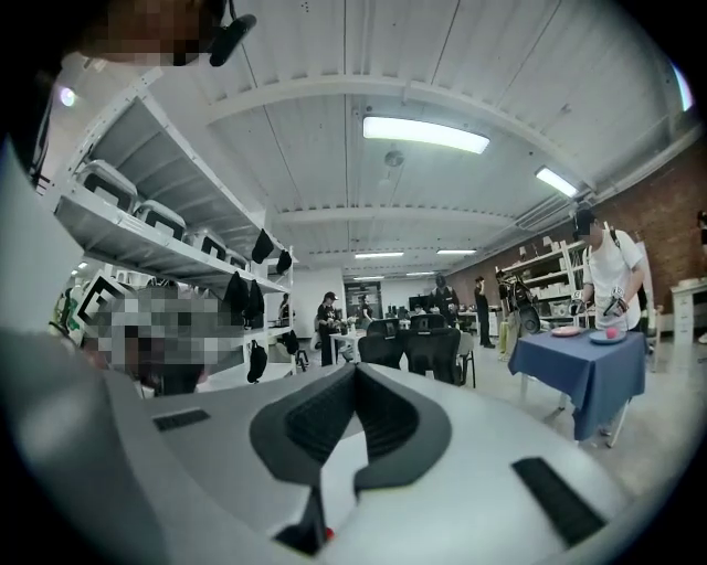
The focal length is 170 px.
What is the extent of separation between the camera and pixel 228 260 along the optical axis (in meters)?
1.068

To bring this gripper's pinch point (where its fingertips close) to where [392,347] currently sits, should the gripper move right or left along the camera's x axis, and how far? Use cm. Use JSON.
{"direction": "right", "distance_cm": 32.6}

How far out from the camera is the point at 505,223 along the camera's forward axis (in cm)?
289.5

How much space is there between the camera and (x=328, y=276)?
17.419 feet

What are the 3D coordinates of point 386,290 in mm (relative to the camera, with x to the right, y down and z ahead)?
(953, 279, 5592)

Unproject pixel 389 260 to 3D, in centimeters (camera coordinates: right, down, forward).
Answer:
(97.9, -67.5, 511.0)

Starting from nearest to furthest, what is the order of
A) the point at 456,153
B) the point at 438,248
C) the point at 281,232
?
1. the point at 456,153
2. the point at 281,232
3. the point at 438,248

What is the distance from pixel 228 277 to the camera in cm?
97.0

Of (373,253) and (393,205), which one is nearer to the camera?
(393,205)

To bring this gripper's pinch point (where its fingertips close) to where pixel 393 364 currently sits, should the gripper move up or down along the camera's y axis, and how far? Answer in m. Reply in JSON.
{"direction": "down", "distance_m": 0.765}

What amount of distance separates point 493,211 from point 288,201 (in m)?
3.971

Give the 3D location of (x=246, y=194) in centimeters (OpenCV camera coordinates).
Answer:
(-162.4, -128.7, 200.4)

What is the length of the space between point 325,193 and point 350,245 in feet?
6.826

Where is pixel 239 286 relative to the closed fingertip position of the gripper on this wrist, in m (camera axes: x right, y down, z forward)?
(-0.678, -0.031, 0.736)

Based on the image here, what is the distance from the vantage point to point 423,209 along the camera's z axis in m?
2.796

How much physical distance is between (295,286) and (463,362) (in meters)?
4.981

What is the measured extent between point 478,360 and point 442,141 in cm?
348.5

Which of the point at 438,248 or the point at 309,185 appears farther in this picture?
the point at 438,248

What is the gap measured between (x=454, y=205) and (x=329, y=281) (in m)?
4.009

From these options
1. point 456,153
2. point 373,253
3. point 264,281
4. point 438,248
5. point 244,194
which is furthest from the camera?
point 438,248

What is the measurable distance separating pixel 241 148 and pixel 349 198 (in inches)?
65.37

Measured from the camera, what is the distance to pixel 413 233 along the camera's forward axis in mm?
3805

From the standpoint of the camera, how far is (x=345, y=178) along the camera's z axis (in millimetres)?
2059

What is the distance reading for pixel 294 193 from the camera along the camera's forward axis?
2.250 meters

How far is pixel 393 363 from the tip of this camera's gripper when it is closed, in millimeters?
1653

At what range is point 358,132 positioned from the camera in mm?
1388
